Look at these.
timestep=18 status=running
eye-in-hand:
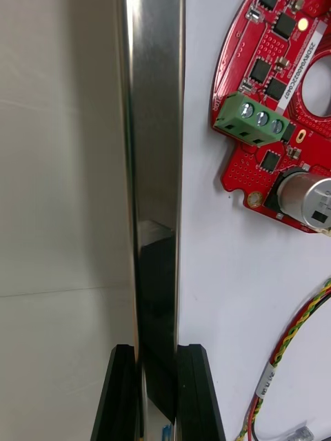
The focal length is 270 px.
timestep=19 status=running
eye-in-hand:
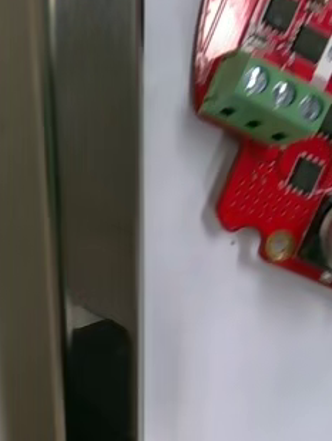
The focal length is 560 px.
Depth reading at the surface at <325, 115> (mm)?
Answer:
111 millimetres
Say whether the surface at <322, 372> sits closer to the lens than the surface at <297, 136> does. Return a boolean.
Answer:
false
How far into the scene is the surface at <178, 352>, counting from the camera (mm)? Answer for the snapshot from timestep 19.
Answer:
116 millimetres
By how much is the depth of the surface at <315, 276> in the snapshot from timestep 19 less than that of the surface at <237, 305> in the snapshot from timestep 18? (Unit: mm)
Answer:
26 millimetres
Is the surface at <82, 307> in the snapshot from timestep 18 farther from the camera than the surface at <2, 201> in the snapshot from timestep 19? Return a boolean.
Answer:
true
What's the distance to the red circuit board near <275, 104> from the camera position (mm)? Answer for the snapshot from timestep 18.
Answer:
105 millimetres
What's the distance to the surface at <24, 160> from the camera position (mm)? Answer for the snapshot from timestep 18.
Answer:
91 millimetres
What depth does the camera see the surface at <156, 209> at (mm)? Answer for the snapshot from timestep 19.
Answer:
107 millimetres
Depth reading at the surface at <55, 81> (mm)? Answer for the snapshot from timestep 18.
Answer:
84 millimetres
